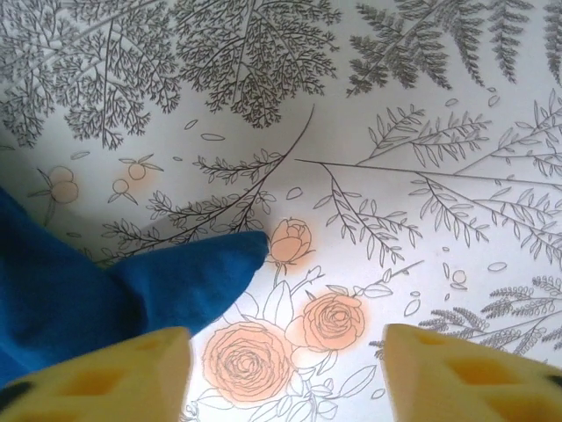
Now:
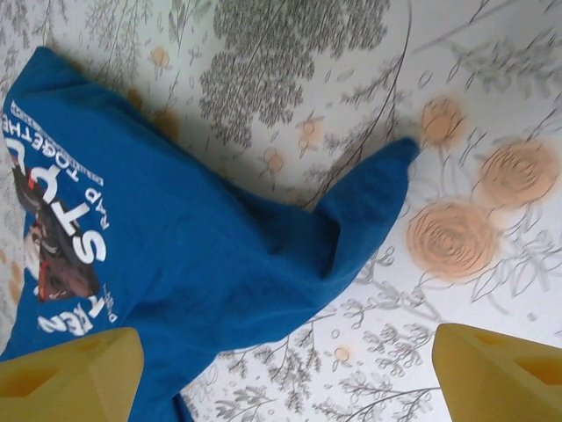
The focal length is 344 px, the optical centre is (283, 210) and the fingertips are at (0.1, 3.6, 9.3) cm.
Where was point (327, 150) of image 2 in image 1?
[150, 211]
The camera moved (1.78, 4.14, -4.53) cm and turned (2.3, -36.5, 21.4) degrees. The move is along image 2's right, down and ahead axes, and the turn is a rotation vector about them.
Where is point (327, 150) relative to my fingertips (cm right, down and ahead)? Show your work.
Match in image 1: (150, 211)
Lens distortion: small
With the camera's turn undone = (150, 211) rotated by (-2.3, 36.5, -21.4) degrees = (384, 231)
Shift in y = 231 - 150 = 81 px
Pixels from centre = 231 - 210 = 21 px
Depth = (focal length · move down - pixels from centre · move ahead) / shift = (344 · 4.14 - 21 · (-4.53)) / 81 = (1424.16 - (-95.13)) / 81 = 1519.29 / 81 = 18.8 cm
Right of the camera = (x - centre x) · depth / focal length = (327 - 283) · 18.8 / 344 = 2.4 cm
Down from the camera = (y - centre y) · depth / focal length = (150 - 210) · 18.8 / 344 = -3.3 cm
From the fingertips = (right, down, depth) - fingertips = (2.4, -3.3, 18.8) - (0.1, 3.6, 9.3) = (2.3, -6.9, 9.5) cm
Between the fingers? no
